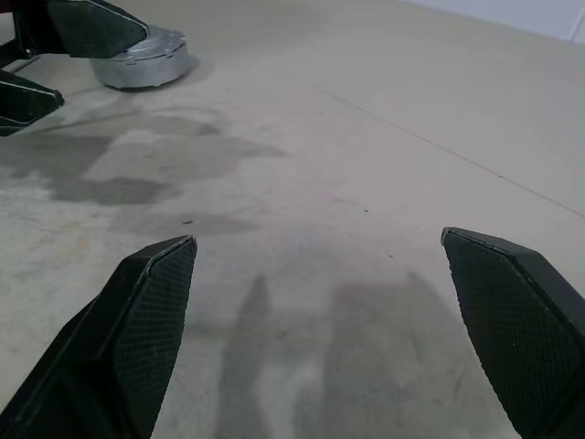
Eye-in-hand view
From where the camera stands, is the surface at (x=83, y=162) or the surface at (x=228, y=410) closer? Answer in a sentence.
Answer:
The surface at (x=228, y=410) is nearer.
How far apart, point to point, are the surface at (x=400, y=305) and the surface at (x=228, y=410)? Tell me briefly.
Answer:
roughly 88 millimeters
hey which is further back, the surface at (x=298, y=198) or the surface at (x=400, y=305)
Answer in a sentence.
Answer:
The surface at (x=298, y=198) is deeper.
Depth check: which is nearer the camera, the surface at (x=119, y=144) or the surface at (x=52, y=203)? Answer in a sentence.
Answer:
The surface at (x=52, y=203) is closer.
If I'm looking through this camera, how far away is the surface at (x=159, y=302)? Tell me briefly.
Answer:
Roughly 76 millimeters from the viewpoint.
